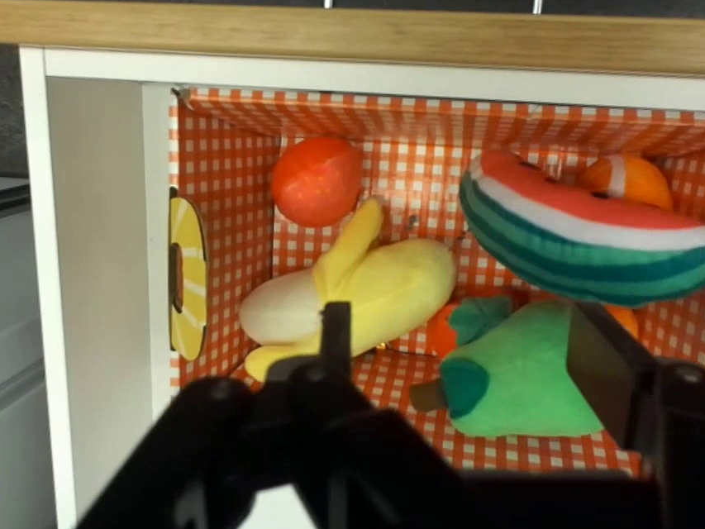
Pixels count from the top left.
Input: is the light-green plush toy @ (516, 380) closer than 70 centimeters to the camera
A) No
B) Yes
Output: B) Yes
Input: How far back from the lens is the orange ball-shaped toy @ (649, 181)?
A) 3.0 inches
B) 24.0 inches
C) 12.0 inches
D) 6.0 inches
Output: C) 12.0 inches
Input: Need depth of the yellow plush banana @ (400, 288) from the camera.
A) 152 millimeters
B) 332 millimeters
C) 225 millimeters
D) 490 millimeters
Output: B) 332 millimeters
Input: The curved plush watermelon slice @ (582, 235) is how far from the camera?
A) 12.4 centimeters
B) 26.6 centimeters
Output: B) 26.6 centimeters
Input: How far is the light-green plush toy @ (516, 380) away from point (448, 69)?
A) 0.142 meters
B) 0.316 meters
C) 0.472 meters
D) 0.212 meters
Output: A) 0.142 meters
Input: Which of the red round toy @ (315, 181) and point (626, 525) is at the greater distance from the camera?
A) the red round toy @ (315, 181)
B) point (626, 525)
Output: A) the red round toy @ (315, 181)
